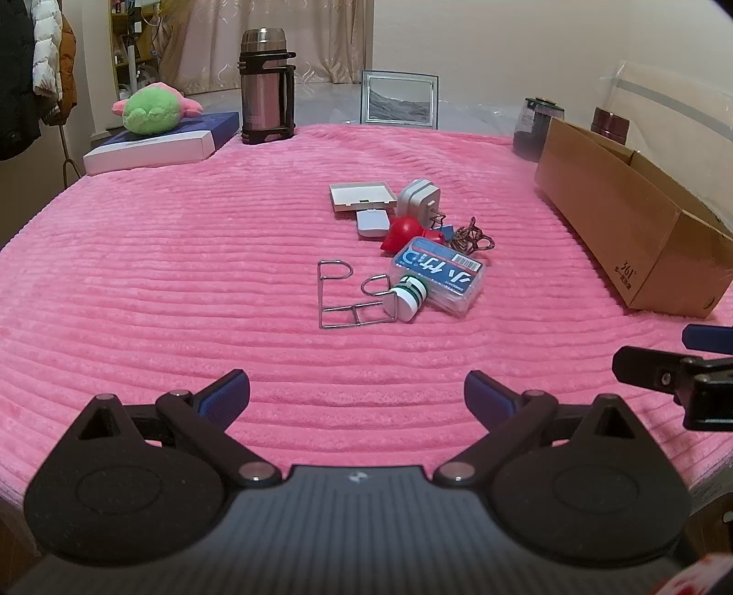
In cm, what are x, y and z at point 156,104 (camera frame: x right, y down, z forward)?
(-46.6, -43.4, 61.0)

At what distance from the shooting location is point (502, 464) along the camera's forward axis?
0.06 meters

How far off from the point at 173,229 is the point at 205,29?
82.80 inches

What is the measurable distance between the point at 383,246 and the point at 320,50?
2.01 m

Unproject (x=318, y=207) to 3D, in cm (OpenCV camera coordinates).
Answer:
(-5.5, -11.7, 47.1)

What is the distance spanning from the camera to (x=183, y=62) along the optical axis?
5.547ft

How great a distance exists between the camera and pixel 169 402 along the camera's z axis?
0.09 metres

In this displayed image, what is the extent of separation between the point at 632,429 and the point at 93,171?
3.197 feet

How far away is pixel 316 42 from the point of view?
1.72 m

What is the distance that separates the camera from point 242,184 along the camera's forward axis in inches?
21.27

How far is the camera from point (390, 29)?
1123mm

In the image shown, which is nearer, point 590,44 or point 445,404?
point 445,404

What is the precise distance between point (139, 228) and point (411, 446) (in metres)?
0.46

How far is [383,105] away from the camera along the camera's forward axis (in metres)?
0.85

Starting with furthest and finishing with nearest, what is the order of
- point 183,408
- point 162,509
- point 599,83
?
point 599,83
point 183,408
point 162,509

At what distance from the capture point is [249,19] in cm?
156.2

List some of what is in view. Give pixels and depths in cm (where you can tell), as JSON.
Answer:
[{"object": "wire rack", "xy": [353, 307]}, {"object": "steel thermos", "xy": [266, 87], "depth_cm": 66.3}, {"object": "flat blue-and-white box", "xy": [161, 144], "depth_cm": 61.6}, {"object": "green plush toy", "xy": [154, 108], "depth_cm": 61.0}, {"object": "open cardboard box", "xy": [632, 229], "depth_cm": 28.8}, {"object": "white charger", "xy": [418, 198], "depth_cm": 38.6}]

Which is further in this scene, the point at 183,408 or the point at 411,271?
the point at 411,271
